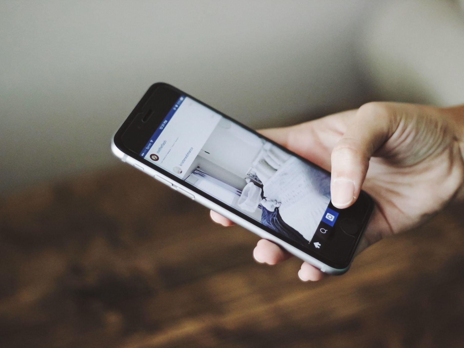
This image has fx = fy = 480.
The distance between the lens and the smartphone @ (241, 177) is 0.23 metres.
